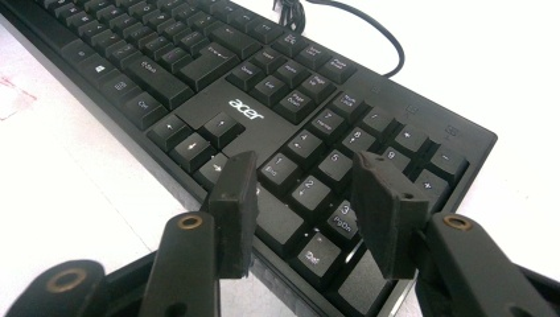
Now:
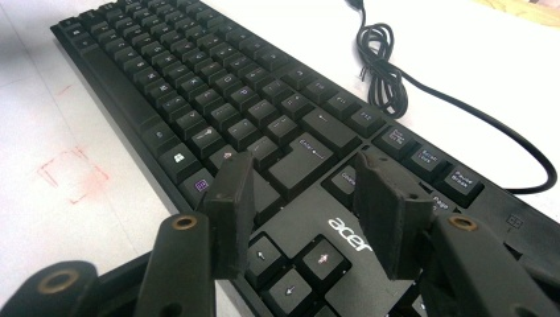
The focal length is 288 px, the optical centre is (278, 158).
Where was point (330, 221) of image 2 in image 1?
[231, 101]
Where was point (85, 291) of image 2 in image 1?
on the gripper
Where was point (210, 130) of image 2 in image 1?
[129, 46]
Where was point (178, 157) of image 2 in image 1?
[100, 68]
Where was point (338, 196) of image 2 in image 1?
[239, 84]
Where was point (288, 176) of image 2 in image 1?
[196, 72]
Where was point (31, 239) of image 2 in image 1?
out of view
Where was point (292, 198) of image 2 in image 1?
[200, 90]
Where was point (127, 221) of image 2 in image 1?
[57, 128]
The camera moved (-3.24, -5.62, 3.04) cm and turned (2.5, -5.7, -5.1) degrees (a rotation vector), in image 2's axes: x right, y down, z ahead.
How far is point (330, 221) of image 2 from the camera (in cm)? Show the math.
Same point in image 1: (231, 101)
Lens distortion: small
Without the rotation = (231, 101) rotated by (-2.5, 5.7, 5.1) degrees = (265, 112)
Parallax in y = 112 - 221 = -109 px
Pixels from centre = 112 - 158 = -46 px
Depth = (focal length * move down - pixels from centre * move ahead) / parallax = (288 * (-5.62) - (-46) * 3.04) / (-109) = (-1618.56 - (-139.84)) / (-109) = -1478.72 / (-109) = 13.6 cm
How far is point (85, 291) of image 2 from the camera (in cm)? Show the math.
Same point in image 1: it moves with the camera, so can't triangulate
Depth: about 5.2 cm
